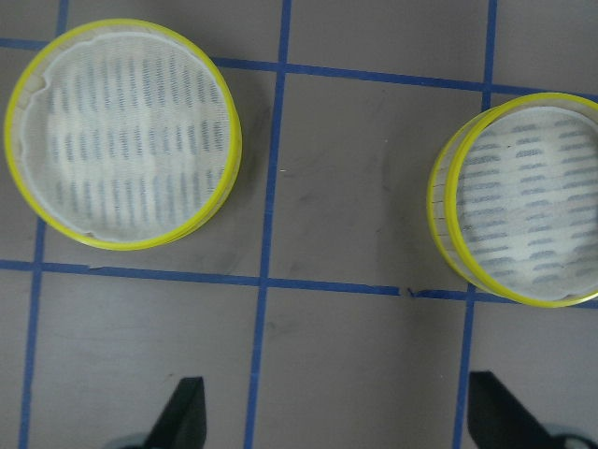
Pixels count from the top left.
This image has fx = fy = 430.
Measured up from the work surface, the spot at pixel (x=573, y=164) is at 0.019m.
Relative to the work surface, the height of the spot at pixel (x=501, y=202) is 0.018m.
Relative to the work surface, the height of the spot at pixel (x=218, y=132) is 0.030m.
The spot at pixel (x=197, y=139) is 0.026m above the work surface.
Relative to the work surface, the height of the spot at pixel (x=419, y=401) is 0.000m.
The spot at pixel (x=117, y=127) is 0.023m above the work surface.
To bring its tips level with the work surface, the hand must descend 0.325m.
